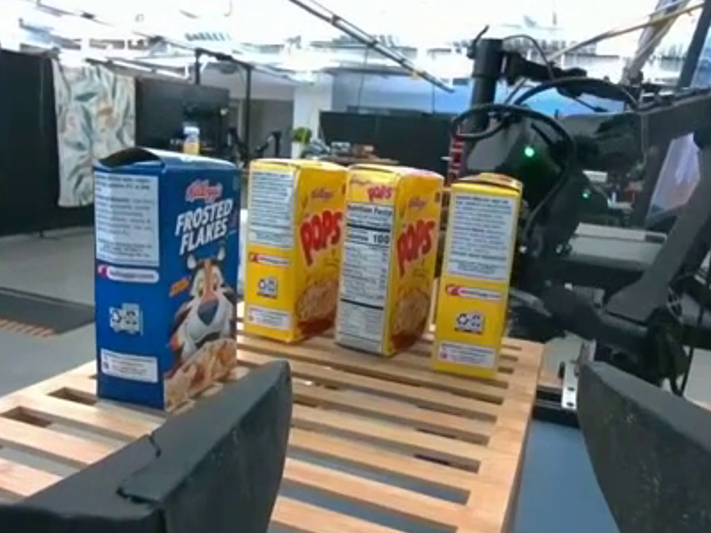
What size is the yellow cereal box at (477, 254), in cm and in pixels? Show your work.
Real size ≈ 12.5 cm
Endpoints: (464, 373), (487, 173)
Size in the image = √((487 − 464)² + (373 − 173)²) = 201 px
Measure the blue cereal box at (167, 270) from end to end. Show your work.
Real size ≈ 12.4 cm
Endpoints: (167, 152), (167, 409)
Size in the image = 409 − 152 = 257 px
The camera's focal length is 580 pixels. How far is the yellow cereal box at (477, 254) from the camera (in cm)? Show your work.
Depth = focal length × real size / size in the image = 580 × 12.5 / 201 = 36.1 cm
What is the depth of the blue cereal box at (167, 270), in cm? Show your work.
Depth = focal length × real size / size in the image = 580 × 12.4 / 257 = 28.0 cm
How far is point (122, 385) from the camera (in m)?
0.284
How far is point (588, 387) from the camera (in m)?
0.102
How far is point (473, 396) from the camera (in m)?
0.347
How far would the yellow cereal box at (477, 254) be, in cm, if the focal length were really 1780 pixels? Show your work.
Depth = focal length × real size / size in the image = 1780 × 12.5 / 201 = 110.7 cm
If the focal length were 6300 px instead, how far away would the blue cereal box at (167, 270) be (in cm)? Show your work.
Depth = focal length × real size / size in the image = 6300 × 12.4 / 257 = 304.0 cm
